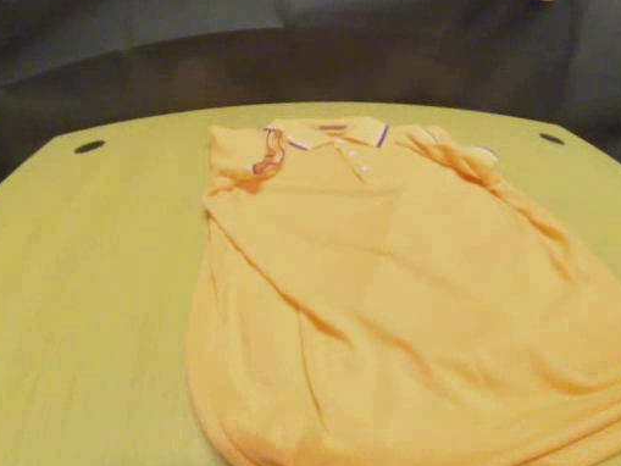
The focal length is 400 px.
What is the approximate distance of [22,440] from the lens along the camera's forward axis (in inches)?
6.25

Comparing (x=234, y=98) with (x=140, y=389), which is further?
(x=234, y=98)

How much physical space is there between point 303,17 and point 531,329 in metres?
0.738

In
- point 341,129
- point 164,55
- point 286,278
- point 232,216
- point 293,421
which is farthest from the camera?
point 164,55

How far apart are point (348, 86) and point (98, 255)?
63.9 cm

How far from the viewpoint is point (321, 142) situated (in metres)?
0.533

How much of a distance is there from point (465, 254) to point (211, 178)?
0.902ft

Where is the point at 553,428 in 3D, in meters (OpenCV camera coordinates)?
(0.144, 0.117, 0.165)

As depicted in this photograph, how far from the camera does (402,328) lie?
0.787 ft

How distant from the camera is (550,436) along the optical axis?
160 millimetres

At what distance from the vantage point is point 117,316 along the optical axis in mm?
257

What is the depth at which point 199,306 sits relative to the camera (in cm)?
26.5

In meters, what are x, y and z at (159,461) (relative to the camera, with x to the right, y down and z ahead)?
(-0.081, 0.134, 0.161)

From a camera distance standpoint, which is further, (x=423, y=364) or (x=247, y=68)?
(x=247, y=68)

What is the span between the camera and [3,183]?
52.4 cm

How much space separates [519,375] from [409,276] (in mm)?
119

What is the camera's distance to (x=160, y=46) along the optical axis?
0.683m

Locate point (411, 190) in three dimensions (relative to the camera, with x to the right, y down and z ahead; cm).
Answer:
(10.9, -5.5, 41.4)

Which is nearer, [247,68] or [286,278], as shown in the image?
[286,278]

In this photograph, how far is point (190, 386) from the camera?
0.673ft

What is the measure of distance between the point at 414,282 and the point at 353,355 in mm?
89

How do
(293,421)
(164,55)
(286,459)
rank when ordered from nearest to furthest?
(286,459)
(293,421)
(164,55)

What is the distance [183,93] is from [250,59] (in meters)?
0.159
